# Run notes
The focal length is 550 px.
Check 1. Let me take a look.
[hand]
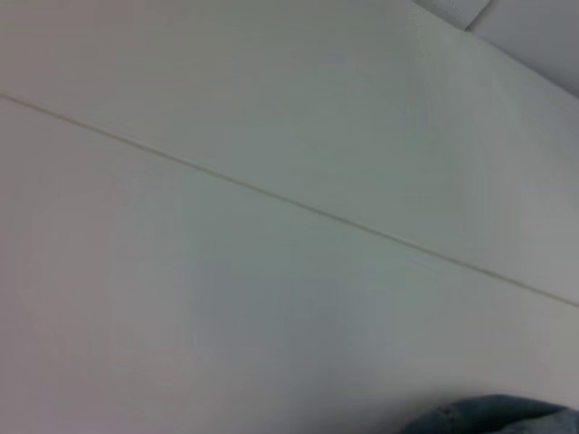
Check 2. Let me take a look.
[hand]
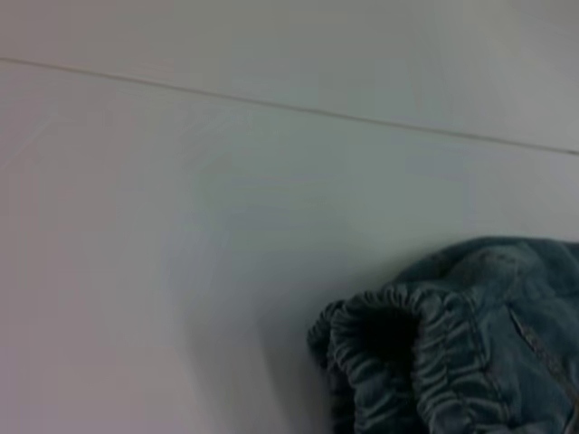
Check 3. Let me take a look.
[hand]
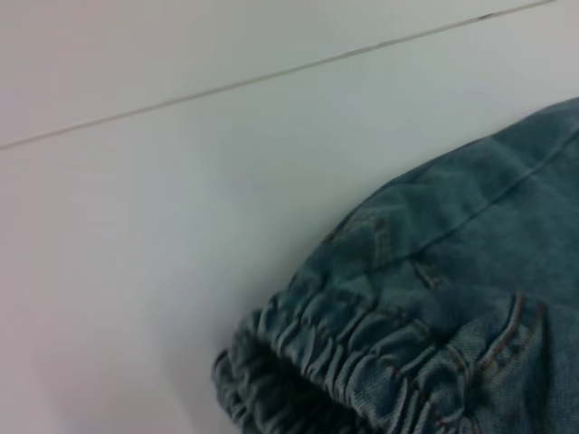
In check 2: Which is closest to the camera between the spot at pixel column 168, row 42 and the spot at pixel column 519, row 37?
The spot at pixel column 168, row 42.

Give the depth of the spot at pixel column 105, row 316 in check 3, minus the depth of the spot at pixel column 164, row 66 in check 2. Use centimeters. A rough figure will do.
-10 cm.

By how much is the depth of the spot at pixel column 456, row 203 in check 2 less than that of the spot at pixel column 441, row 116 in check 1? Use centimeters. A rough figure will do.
21 cm.

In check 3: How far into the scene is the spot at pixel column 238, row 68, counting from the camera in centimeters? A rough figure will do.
39 cm.

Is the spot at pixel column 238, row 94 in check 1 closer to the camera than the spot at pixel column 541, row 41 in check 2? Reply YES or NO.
YES.

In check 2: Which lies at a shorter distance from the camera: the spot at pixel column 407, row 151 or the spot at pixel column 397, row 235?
The spot at pixel column 397, row 235.

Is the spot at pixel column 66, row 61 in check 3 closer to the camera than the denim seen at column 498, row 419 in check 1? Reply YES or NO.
NO.

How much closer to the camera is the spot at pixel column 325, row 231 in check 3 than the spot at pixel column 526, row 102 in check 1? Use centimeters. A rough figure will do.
50 cm.

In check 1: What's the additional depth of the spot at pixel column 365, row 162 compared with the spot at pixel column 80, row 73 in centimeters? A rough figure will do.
11 cm.

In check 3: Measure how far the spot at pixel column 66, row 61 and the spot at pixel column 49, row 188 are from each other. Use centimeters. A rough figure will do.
11 cm.

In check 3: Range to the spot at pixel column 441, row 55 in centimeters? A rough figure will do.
43 cm.

